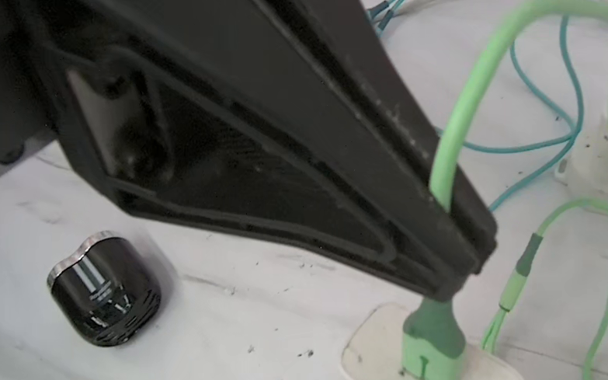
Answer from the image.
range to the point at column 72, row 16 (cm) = 8.1
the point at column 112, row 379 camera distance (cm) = 36.2
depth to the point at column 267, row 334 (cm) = 33.8
